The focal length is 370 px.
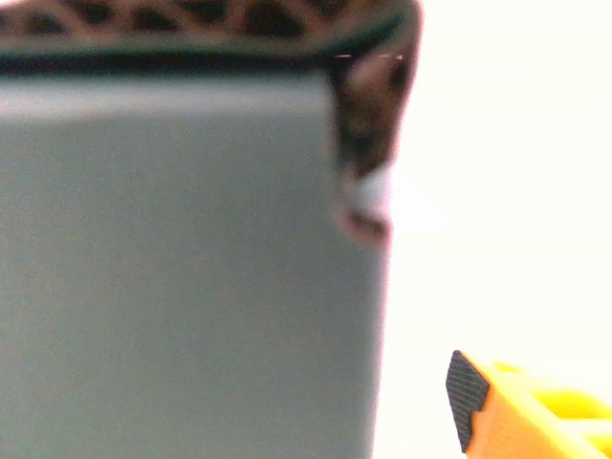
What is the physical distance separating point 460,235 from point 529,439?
8.54 inches

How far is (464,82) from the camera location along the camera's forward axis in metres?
0.20

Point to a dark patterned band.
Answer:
[192,28]

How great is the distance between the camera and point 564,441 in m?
0.06

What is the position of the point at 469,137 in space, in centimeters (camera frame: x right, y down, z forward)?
(9.6, -5.5, 22.2)

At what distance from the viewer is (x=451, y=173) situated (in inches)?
8.77

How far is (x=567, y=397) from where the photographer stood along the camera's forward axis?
0.231 feet

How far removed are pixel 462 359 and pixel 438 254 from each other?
16.9 cm

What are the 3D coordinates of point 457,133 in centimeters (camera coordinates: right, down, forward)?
(8.5, -5.4, 21.2)

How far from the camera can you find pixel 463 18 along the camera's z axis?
0.18m

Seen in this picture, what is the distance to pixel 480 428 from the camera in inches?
2.96

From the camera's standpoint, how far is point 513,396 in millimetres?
67

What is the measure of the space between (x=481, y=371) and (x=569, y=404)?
1.6 centimetres

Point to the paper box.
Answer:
(182, 277)

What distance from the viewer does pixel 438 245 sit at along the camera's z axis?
0.24 metres
